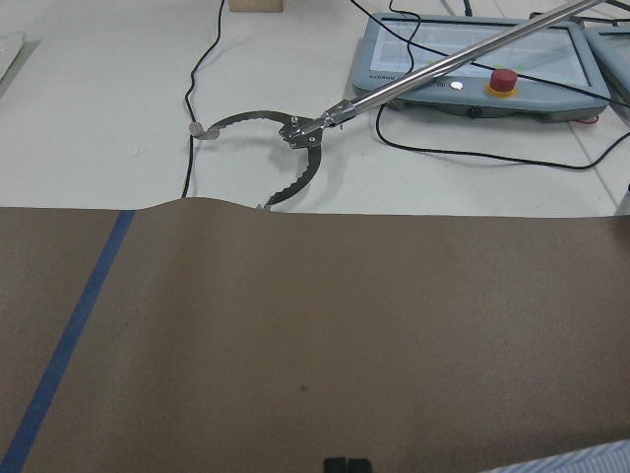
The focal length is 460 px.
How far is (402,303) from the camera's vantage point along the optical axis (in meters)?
0.246

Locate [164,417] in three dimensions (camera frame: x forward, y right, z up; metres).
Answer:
(0.205, -0.068, -0.080)

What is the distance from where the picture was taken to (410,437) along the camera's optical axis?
0.649 feet

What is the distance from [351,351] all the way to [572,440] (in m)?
0.102

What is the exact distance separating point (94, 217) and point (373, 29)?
1.686 ft

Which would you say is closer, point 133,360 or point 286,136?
point 133,360

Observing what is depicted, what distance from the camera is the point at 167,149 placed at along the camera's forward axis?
525 mm

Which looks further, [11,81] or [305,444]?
[11,81]

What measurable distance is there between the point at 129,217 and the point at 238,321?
11.3 cm

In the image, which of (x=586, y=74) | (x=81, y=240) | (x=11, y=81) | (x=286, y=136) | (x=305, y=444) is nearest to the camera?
(x=305, y=444)

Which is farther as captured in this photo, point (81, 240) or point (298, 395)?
point (81, 240)

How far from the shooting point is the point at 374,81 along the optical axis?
559mm

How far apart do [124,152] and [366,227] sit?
1.167 feet

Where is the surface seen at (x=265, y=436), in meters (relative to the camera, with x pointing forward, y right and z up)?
(0.199, -0.022, -0.086)

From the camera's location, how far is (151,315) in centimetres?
24.3

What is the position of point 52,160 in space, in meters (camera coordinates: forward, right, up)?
(0.515, -0.296, 0.089)

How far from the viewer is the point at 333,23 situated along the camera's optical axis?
0.755 metres

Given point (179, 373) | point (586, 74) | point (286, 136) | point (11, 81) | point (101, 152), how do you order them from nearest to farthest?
point (179, 373), point (286, 136), point (101, 152), point (586, 74), point (11, 81)

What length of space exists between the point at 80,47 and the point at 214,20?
0.709 feet

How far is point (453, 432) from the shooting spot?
199mm

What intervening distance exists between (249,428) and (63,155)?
448 millimetres

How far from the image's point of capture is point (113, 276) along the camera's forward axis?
0.262m

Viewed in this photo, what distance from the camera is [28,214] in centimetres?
30.0
